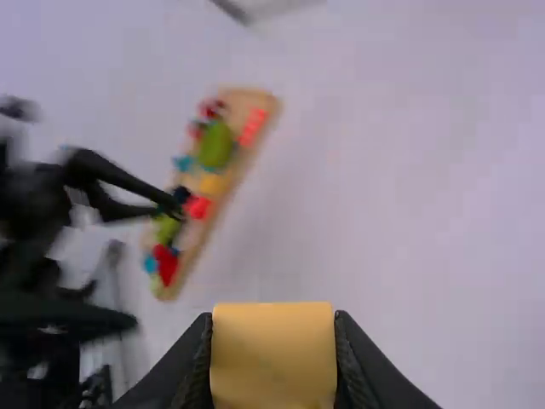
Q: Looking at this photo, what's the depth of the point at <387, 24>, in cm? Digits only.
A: 34.4
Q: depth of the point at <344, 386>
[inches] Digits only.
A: 3.1
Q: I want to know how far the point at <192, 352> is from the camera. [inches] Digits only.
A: 2.7
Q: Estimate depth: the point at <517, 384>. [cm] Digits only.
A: 17.3
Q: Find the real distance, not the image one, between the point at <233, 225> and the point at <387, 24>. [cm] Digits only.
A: 29.1
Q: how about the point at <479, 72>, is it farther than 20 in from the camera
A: Nope
